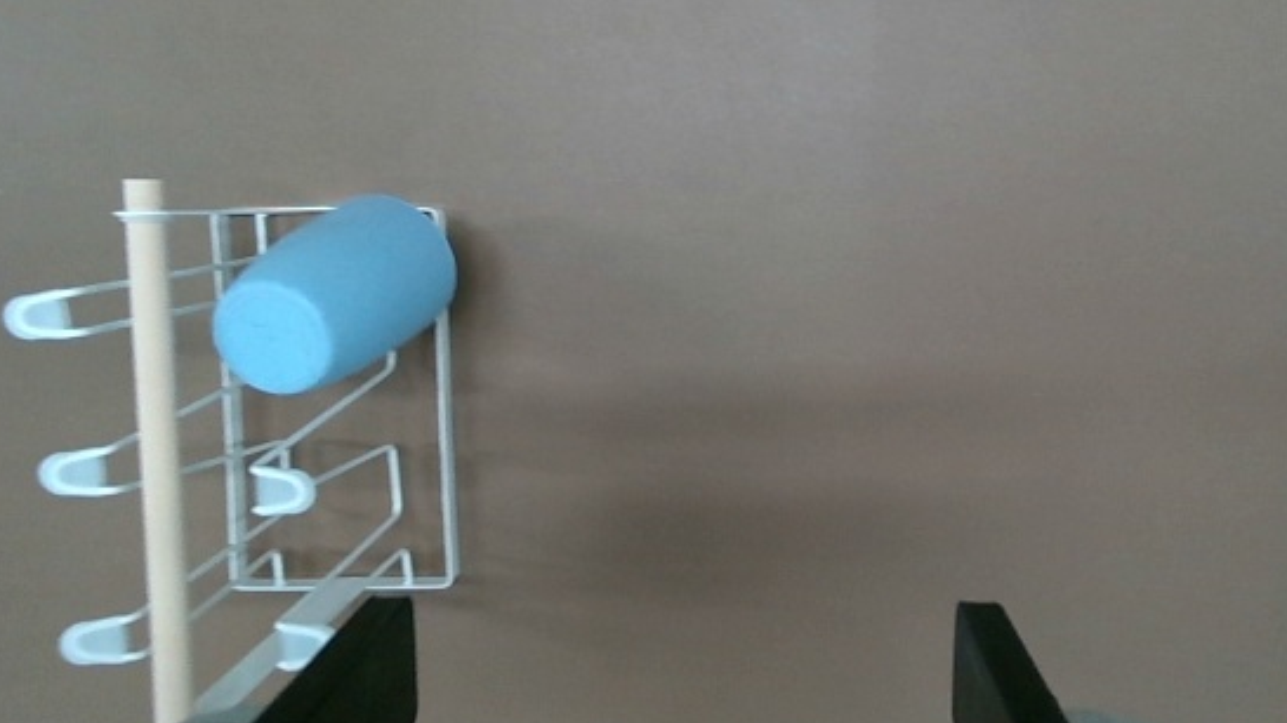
Width-wise, the light-blue cup comes in at 69 mm.
